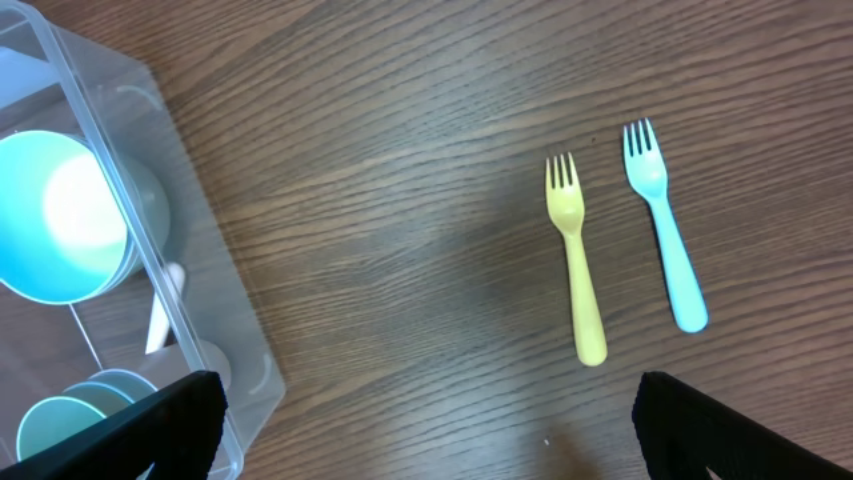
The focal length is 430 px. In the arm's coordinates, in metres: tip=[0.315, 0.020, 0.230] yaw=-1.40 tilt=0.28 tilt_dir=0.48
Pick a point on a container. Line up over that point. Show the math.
Container: pixel (77, 91)
Spot straight below the gripper: (452, 235)
Offset right in the image ~ -0.213 m
Offset up in the image ~ 0.091 m
Image right, in the arm's axes = (cos(yaw), sin(yaw)) = (cos(-1.40), sin(-1.40)) = (0.170, -0.985)
Image up, in the arm's axes = (-sin(yaw), cos(yaw)) = (0.985, 0.170)
Move = offset right * image right + offset up * image up = -0.213 * (0.170, -0.985) + 0.091 * (0.985, 0.170) = (0.053, 0.225) m
New position = tip + move = (0.315, 0.020) + (0.053, 0.225) = (0.368, 0.245) m
Distance to move = sqrt(0.053**2 + 0.225**2) = 0.231 m
Lined up already (within 0.02 m)? 0.231 >= 0.02, so no
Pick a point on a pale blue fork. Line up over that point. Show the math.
Pale blue fork: pixel (644, 159)
Spot straight below the gripper: (452, 235)
Offset right in the image ~ 0.132 m
Offset up in the image ~ 0.058 m
Image right, in the arm's axes = (cos(yaw), sin(yaw)) = (cos(-1.40), sin(-1.40)) = (0.170, -0.985)
Image up, in the arm's axes = (-sin(yaw), cos(yaw)) = (0.985, 0.170)
Move = offset right * image right + offset up * image up = 0.132 * (0.170, -0.985) + 0.058 * (0.985, 0.170) = (0.080, -0.120) m
New position = tip + move = (0.315, 0.020) + (0.080, -0.120) = (0.395, -0.100) m
Distance to move = sqrt(0.080**2 + (-0.120)**2) = 0.144 m
Lined up already (within 0.02 m)? 0.144 >= 0.02, so no
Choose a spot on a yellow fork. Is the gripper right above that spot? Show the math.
Yellow fork: pixel (564, 195)
Spot straight below the gripper: (452, 235)
Offset right in the image ~ 0.080 m
Offset up in the image ~ 0.032 m
Image right, in the arm's axes = (cos(yaw), sin(yaw)) = (cos(-1.40), sin(-1.40)) = (0.170, -0.985)
Image up, in the arm's axes = (-sin(yaw), cos(yaw)) = (0.985, 0.170)
Move = offset right * image right + offset up * image up = 0.080 * (0.170, -0.985) + 0.032 * (0.985, 0.170) = (0.045, -0.073) m
New position = tip + move = (0.315, 0.020) + (0.045, -0.073) = (0.360, -0.053) m
Distance to move = sqrt(0.045**2 + (-0.073)**2) = 0.086 m
Lined up (within 0.02 m)? 0.086 >= 0.02, so no
